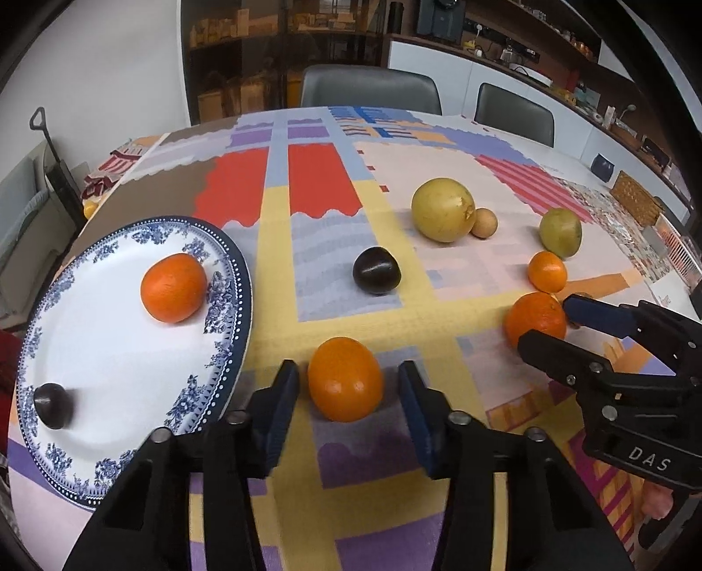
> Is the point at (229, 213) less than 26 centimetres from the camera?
Yes
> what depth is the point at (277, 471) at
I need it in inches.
Its depth is about 3.8 inches.
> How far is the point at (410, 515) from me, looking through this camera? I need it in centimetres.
About 8.7 centimetres from the camera.
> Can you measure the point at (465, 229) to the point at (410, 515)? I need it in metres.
~0.175 metres
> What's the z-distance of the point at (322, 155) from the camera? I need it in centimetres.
28.8 centimetres.
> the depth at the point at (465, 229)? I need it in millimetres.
172 millimetres from the camera.
